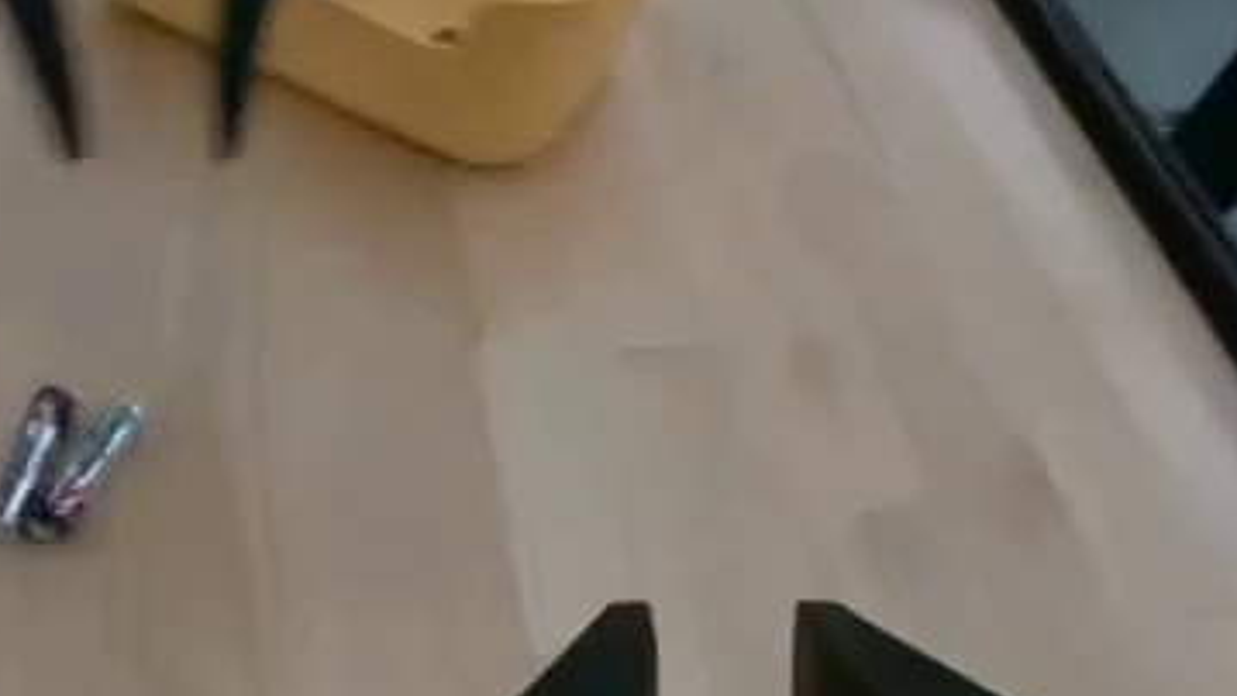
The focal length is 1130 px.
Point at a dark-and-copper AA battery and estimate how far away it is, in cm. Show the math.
Position in the image: (49, 411)
Opposite edges: (2, 532), (59, 388)
Span in the image = sqrt((59 - 2)**2 + (532 - 388)**2) = 155 px
True span ~ 4.0 cm
Distance = focal length * true span / span in the image = 1130 * 4.0 / 155 = 29.2 cm
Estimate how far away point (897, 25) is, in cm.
52.4
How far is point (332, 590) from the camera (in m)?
0.284
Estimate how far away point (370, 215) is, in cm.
36.6
